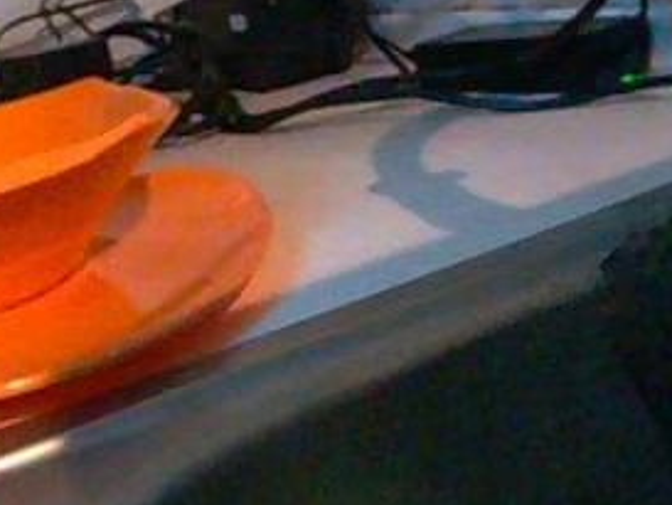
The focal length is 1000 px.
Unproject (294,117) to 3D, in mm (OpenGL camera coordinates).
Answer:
(-25, 80, -575)

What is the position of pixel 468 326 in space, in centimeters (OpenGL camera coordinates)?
(3.8, -2.1, -29.6)

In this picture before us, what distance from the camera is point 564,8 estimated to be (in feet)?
1.892

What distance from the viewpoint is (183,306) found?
1.004ft

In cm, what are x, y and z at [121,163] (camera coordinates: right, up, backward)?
(-7.1, 3.0, -32.3)

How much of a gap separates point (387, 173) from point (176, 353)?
0.184 metres

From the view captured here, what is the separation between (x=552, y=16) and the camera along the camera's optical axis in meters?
0.585

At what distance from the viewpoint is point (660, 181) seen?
380mm

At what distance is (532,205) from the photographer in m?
0.380

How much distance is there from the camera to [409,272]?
0.336 m

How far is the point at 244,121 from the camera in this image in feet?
1.947

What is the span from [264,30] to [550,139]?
1.037 feet

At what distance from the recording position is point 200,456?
0.826 ft

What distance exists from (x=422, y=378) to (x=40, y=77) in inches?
15.60

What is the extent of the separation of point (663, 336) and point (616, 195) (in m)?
0.290

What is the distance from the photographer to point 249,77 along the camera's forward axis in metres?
0.724
